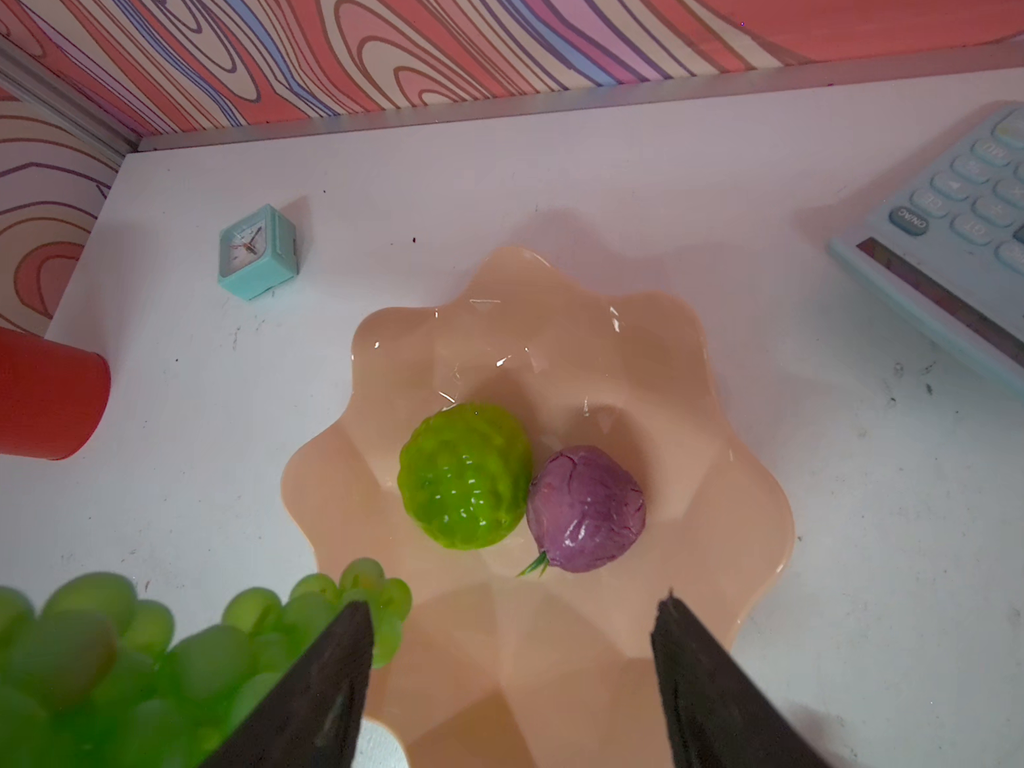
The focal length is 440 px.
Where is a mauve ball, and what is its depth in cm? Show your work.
Location: (587, 511)
Edges: (542, 550), (623, 468)
Apparent size = √((623 - 542)² + (550 - 468)²) = 115 px
Actual size ≈ 5.3 cm
Distance = focal length · actual size / apparent size = 440 · 5.3 / 115 = 20.3 cm
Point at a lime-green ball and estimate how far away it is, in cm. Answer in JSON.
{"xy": [465, 473], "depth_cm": 21.7}
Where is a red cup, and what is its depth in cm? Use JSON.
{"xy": [5, 391], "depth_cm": 37.3}
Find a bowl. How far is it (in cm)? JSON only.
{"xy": [518, 681], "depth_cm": 22.4}
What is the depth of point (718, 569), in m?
0.187
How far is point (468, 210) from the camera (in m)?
0.354
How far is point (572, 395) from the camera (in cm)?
26.4
